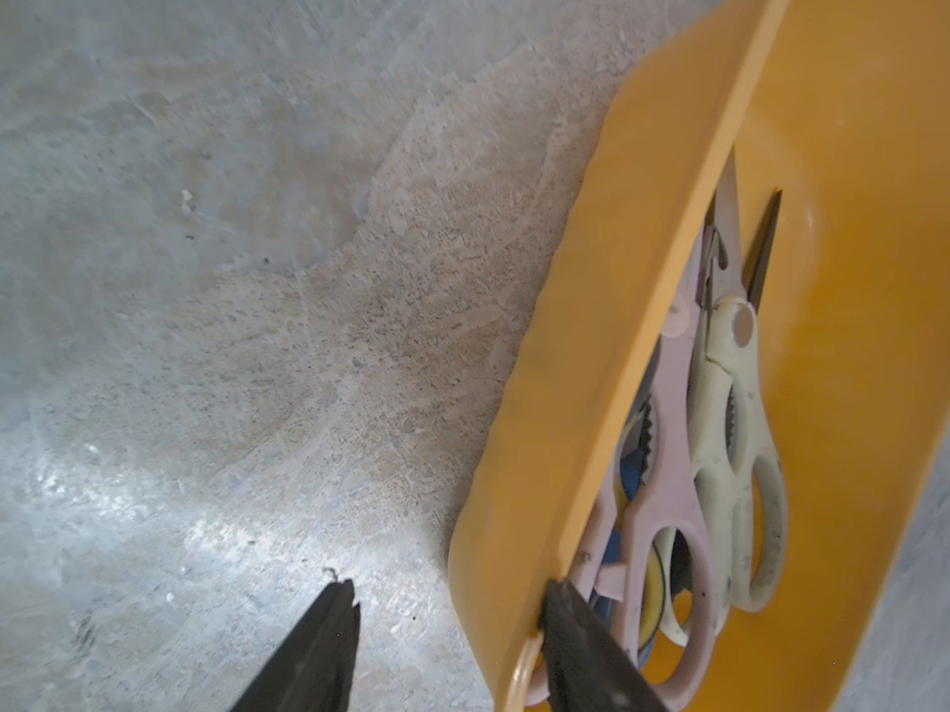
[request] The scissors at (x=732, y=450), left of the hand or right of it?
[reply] Right.
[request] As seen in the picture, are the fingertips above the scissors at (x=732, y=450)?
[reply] No.
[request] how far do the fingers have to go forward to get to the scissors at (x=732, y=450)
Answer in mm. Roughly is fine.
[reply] 68 millimetres.
